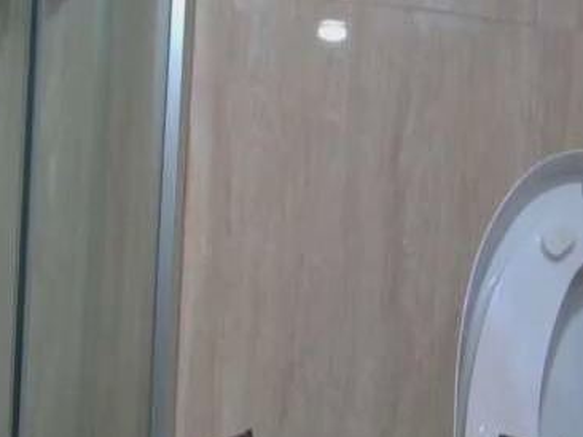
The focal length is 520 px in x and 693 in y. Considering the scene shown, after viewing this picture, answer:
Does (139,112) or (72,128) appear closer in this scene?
(72,128)

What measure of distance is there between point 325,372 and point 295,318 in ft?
0.272

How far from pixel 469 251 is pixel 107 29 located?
58.8 cm

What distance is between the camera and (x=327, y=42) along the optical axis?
89.1 centimetres

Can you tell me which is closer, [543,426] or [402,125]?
[543,426]

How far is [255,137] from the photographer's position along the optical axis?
2.889 ft

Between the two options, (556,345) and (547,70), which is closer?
(556,345)

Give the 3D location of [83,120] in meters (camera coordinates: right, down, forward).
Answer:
(-0.231, -0.080, 0.617)

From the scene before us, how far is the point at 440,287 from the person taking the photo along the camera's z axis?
32.93 inches

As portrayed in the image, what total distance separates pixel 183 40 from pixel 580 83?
2.209 feet

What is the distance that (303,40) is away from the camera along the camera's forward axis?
894 millimetres

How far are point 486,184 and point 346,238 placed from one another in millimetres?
251

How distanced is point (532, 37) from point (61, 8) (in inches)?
28.23

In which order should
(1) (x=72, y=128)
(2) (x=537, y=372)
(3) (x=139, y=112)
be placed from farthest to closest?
(3) (x=139, y=112)
(1) (x=72, y=128)
(2) (x=537, y=372)

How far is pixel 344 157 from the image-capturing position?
0.870 m

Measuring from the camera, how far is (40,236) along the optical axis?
523 mm

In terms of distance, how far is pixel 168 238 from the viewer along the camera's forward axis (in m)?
0.846

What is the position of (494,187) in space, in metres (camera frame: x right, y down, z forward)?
(0.346, -0.041, 0.851)

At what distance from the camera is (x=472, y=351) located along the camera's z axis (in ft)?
1.797

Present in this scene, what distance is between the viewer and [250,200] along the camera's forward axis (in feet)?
2.848

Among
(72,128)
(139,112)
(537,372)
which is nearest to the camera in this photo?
(537,372)

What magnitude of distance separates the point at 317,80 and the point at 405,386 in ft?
1.351

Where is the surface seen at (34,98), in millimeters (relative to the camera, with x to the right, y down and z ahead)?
(-232, -80, 507)
